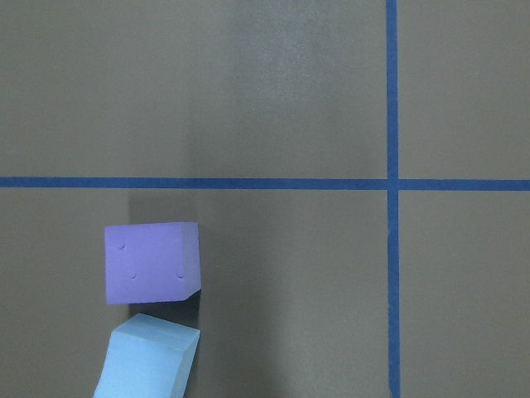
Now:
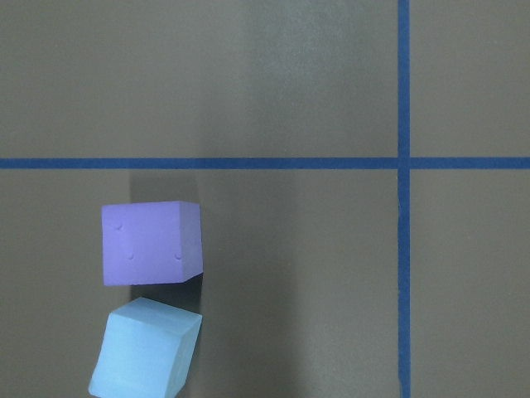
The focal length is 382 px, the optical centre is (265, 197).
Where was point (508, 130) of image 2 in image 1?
[488, 154]
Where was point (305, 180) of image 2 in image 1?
[299, 200]
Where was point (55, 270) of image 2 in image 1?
[54, 287]
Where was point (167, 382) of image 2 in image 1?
[169, 397]
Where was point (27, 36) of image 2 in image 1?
[28, 58]
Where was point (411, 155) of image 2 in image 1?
[400, 177]
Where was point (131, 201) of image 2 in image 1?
[131, 220]
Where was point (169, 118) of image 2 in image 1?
[168, 139]
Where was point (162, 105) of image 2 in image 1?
[162, 127]
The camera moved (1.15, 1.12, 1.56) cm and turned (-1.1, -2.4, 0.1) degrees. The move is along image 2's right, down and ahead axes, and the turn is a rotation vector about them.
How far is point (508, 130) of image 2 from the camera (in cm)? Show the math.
Same point in image 1: (488, 154)
Lens distortion: small
With the camera's turn undone = (488, 154) rotated by (1.1, 2.4, -0.1) degrees = (510, 145)
Parallax in y = 145 - 130 = 15 px
Pixels from centre = 145 - 197 = -52 px
Depth = (focal length · move down - pixels from centre · move ahead) / parallax = (382 · 1.12 - (-52) · 1.56) / 15 = (427.84 - (-81.12)) / 15 = 508.96 / 15 = 33.9 cm
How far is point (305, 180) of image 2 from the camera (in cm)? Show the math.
Same point in image 1: (299, 200)
Lens distortion: small
With the camera's turn undone = (299, 200) rotated by (1.1, 2.4, -0.1) degrees = (315, 193)
Parallax in y = 193 - 180 = 13 px
Pixels from centre = 193 - 197 = -4 px
Depth = (focal length · move down - pixels from centre · move ahead) / parallax = (382 · 1.12 - (-4) · 1.56) / 13 = (427.84 - (-6.24)) / 13 = 434.08 / 13 = 33.4 cm
